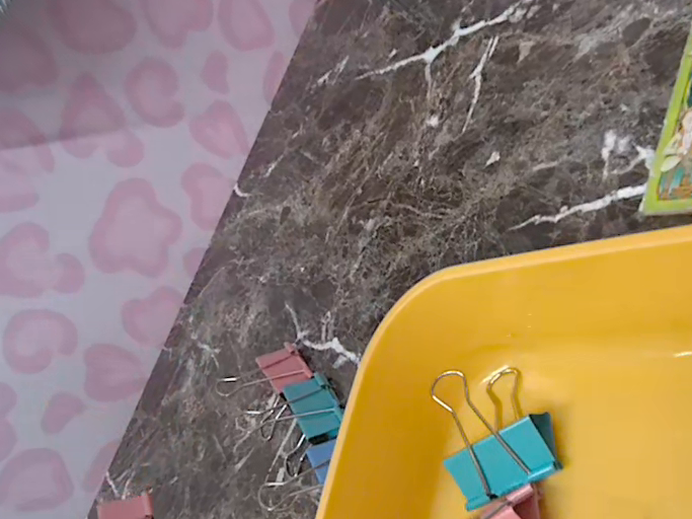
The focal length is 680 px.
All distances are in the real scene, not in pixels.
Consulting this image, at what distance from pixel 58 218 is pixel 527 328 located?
52.1 centimetres

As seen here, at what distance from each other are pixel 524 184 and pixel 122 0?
48.9 centimetres

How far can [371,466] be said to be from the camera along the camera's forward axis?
0.30 metres

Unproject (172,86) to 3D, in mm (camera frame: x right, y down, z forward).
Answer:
(-163, -156, 741)

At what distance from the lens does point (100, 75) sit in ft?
2.32

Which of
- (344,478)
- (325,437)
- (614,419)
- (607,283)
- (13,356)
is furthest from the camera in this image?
(13,356)

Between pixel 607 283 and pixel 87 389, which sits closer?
pixel 607 283

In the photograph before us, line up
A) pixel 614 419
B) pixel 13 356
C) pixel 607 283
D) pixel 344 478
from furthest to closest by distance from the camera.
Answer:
pixel 13 356
pixel 344 478
pixel 614 419
pixel 607 283

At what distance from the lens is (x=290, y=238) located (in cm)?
57.9

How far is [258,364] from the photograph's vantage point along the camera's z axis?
1.595 ft

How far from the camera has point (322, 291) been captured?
0.50m

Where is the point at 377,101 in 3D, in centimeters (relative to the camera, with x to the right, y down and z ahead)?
(3.0, -11.5, 56.2)

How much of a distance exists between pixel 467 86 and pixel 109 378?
0.45 metres

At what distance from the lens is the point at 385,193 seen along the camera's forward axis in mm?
496

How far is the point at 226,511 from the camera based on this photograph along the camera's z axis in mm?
482

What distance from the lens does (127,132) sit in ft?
2.36

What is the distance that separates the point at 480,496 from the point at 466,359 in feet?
0.20

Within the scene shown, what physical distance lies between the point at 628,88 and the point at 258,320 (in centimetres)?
33.1

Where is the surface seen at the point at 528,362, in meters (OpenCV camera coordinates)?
(0.089, 0.047, 0.314)

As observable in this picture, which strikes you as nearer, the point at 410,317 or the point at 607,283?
the point at 607,283

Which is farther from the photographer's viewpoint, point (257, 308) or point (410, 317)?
point (257, 308)

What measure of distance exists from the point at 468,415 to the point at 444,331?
1.70 inches

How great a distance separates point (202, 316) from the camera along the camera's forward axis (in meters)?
0.65
